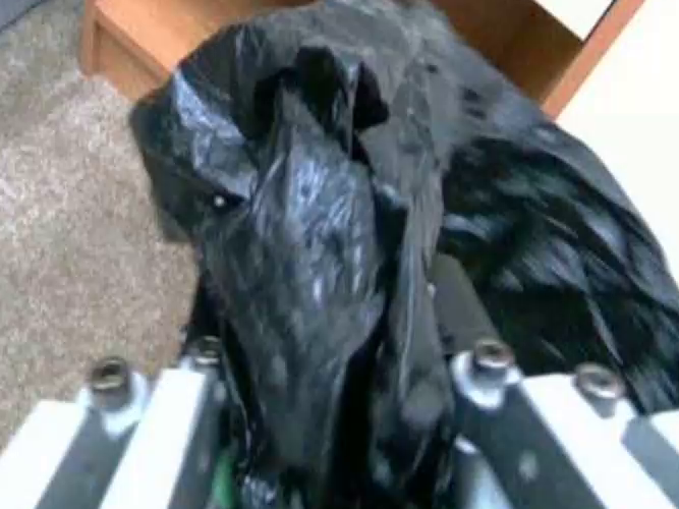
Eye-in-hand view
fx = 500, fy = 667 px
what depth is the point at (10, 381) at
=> about 33.9 cm
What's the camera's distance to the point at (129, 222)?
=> about 44.6 cm
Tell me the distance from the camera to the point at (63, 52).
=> about 49.9 cm
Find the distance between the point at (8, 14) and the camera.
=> about 46.5 cm
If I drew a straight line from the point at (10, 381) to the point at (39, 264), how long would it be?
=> about 8.1 cm
